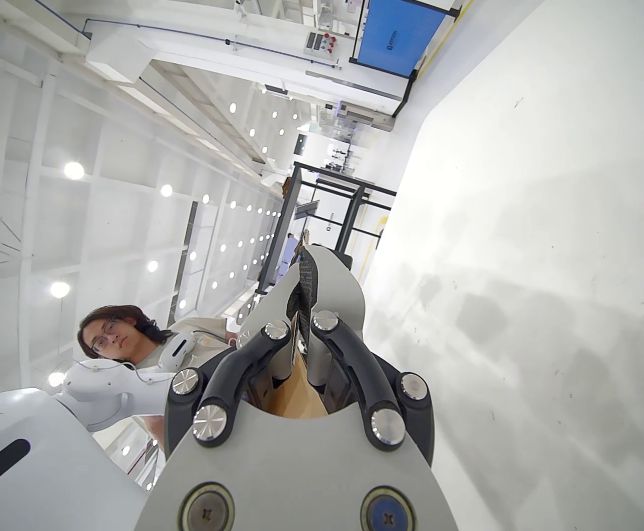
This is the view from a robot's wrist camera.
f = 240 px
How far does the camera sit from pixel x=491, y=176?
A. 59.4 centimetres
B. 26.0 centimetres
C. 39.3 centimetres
B
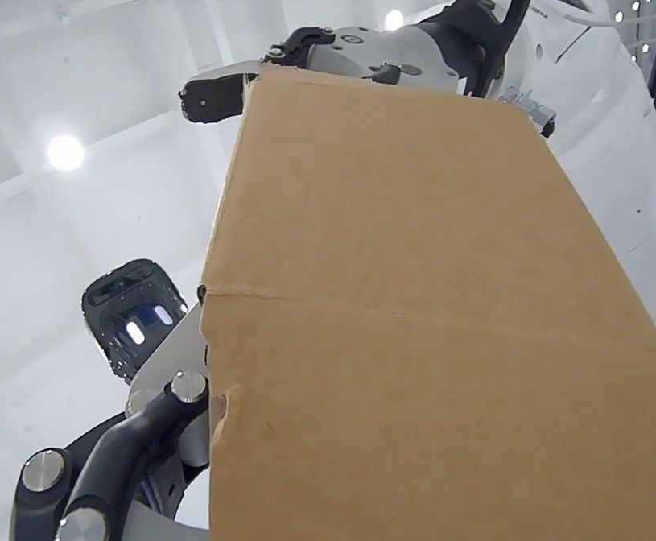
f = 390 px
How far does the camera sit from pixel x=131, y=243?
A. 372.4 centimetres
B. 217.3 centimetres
A
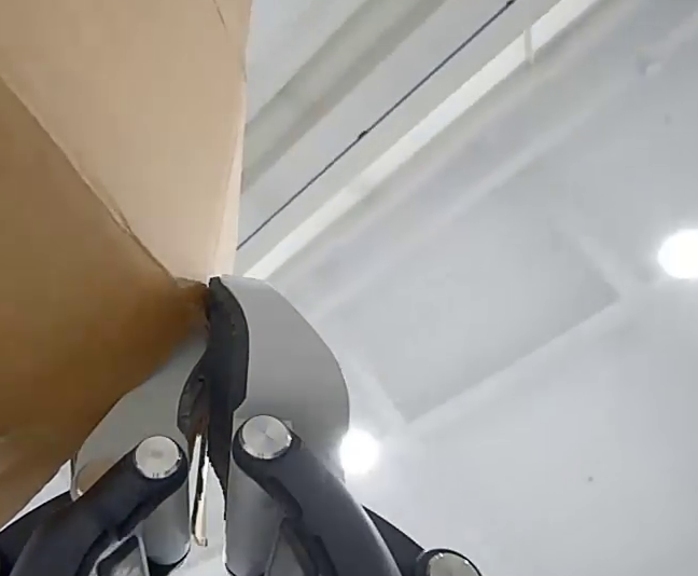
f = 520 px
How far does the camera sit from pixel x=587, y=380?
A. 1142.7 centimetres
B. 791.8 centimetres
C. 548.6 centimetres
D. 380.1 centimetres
D
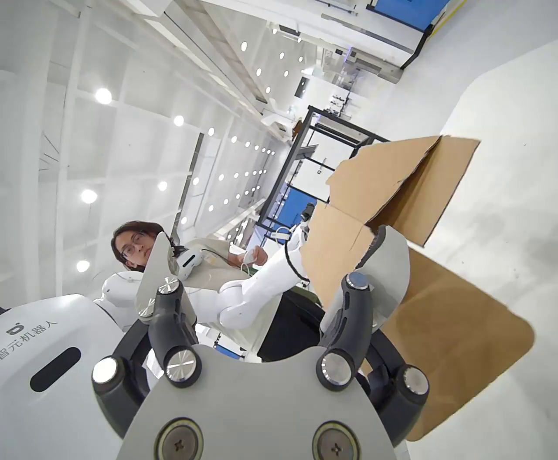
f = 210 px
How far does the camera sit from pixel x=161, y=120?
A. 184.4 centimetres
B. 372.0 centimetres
B
